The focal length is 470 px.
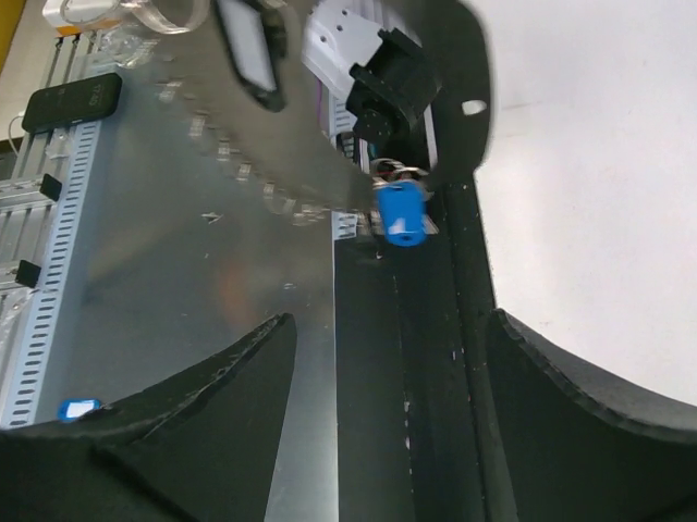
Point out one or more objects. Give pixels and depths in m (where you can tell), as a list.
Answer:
- blue-headed key [402,212]
- slotted metal rail [31,273]: 0.604 m

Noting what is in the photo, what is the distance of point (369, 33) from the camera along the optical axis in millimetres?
436

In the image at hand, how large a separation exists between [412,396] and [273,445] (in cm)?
33.6

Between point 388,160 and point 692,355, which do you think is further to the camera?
point 388,160

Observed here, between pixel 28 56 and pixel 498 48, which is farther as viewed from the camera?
pixel 28 56

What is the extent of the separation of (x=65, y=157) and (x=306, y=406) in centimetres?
50.4

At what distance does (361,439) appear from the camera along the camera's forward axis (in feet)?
1.43

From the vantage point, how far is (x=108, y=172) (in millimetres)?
657

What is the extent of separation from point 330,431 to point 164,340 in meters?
0.21

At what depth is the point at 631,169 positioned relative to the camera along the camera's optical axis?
47.3cm

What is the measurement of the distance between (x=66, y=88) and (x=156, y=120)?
167mm

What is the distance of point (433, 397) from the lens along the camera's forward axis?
435mm

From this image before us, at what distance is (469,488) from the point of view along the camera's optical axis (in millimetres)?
397

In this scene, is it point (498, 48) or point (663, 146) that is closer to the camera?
point (663, 146)

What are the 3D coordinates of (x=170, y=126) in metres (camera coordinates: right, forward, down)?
(-0.239, 0.663, -0.183)

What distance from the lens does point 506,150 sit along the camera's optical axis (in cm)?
52.0

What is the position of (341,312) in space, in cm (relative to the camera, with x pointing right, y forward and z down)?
(-0.6, 49.1, 5.4)

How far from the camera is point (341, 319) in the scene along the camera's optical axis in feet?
1.60
